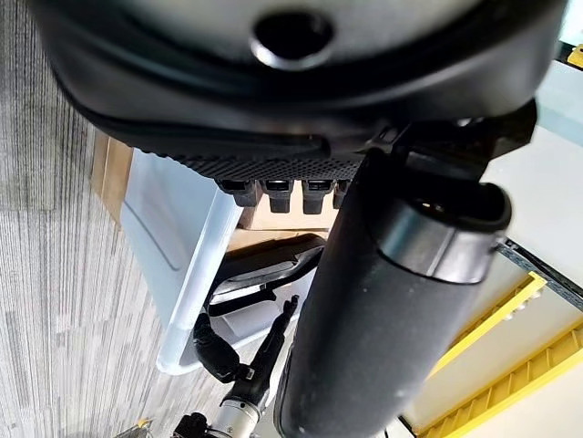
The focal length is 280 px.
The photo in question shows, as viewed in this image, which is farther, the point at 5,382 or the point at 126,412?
the point at 126,412

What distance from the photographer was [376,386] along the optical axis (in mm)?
68

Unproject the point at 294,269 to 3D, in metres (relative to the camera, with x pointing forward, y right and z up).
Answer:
(0.550, -0.021, -0.078)

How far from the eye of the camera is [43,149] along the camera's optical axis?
0.505m

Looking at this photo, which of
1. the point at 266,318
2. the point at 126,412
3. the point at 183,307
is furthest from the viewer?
the point at 126,412

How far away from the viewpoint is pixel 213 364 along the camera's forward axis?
0.330m

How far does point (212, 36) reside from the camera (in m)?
0.039

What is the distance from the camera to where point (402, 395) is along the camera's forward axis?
68mm

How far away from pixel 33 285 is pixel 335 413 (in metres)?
0.876

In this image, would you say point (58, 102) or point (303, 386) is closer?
point (303, 386)

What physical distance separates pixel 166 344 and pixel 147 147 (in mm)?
367

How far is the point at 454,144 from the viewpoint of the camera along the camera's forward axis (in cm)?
5.1

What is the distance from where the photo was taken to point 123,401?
127.1 cm

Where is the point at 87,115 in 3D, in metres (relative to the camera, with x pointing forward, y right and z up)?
(0.055, -0.043, 0.023)

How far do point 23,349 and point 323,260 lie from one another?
106.9cm

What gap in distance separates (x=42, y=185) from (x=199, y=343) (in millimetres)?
488

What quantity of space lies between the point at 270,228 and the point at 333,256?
14.69 inches

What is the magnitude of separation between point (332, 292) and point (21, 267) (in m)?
0.841

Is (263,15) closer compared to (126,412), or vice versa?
(263,15)

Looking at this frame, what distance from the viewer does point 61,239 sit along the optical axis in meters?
0.633

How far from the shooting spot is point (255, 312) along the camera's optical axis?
0.563 meters

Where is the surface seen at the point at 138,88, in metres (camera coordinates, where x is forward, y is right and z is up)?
(0.046, -0.028, 0.024)

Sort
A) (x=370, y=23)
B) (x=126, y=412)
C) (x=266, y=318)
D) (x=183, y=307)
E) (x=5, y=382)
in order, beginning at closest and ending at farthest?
(x=370, y=23)
(x=183, y=307)
(x=266, y=318)
(x=5, y=382)
(x=126, y=412)
